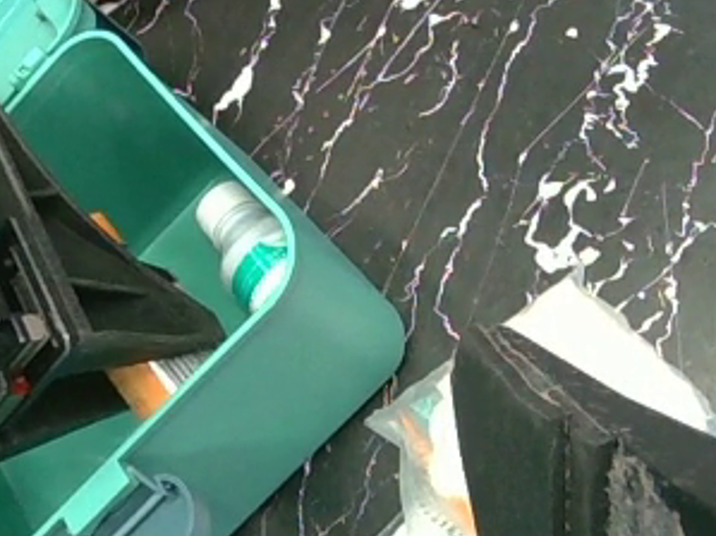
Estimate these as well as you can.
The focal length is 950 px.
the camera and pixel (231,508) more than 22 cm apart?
Yes
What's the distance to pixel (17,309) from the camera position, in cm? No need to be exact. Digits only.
29
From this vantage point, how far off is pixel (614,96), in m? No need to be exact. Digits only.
0.41
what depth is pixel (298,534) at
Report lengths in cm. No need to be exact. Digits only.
40
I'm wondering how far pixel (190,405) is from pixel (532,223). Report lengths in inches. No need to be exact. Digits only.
7
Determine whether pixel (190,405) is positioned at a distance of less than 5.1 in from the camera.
No
